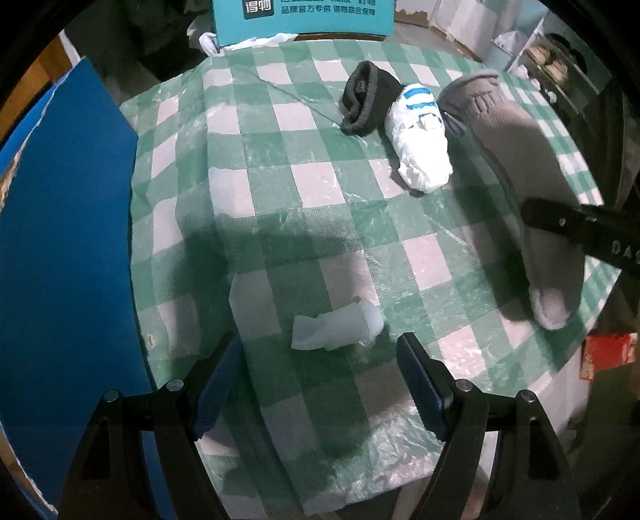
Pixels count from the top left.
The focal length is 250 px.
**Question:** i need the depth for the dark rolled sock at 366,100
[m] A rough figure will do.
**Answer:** 0.15 metres.

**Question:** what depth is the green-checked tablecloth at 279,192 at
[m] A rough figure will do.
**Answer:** 0.15 metres.

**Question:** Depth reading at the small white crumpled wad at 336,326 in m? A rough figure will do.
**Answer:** 0.12 metres.

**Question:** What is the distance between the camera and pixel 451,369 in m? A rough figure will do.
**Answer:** 0.13 metres.

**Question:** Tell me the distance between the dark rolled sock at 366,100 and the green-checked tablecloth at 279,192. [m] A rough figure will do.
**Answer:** 0.10 metres.

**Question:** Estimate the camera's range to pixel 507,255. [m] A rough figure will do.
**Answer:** 0.16 metres.

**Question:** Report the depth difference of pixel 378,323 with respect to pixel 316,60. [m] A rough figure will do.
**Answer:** -0.05 metres.

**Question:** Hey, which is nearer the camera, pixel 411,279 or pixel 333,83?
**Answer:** Pixel 411,279.

